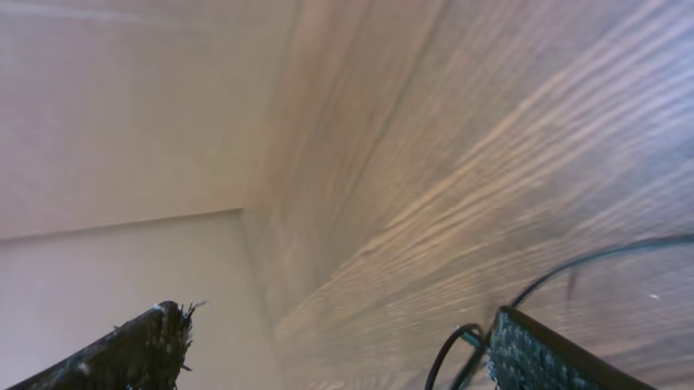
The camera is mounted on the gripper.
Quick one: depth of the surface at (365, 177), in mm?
about 445 mm
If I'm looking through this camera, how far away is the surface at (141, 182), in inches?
about 32.7 in
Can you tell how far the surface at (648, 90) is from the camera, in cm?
about 18.5 cm
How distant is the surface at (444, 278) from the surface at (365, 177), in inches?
about 6.3 in
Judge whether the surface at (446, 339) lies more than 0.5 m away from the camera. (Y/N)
N
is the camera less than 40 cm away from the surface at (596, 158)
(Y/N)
Y
